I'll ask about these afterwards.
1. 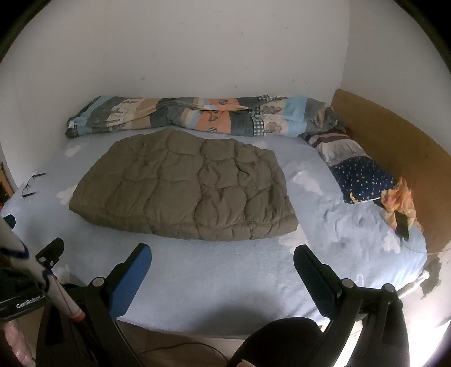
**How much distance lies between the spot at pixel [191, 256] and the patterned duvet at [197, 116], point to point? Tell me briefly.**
roughly 71.4cm

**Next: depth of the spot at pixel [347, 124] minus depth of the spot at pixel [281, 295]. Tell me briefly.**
Just about 64.7cm.

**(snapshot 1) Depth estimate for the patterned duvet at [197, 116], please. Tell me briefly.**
Maybe 81.2cm.

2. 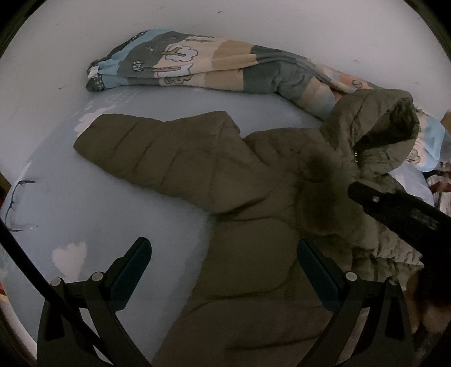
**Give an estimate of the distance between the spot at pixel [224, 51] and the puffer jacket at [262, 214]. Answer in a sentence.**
My estimate is 51.6cm.

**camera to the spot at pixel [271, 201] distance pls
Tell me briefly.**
22.4cm, roughly.

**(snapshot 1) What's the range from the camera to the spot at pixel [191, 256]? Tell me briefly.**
Around 33.1cm.

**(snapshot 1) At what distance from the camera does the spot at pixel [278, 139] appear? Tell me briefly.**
86.8cm, roughly.

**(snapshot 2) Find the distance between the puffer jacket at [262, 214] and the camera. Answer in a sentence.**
That's 21.2cm.

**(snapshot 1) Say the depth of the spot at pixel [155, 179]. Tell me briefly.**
Somewhere near 34.9cm.

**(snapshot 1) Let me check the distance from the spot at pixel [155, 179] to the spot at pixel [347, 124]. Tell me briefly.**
Best guess: 129.1cm.

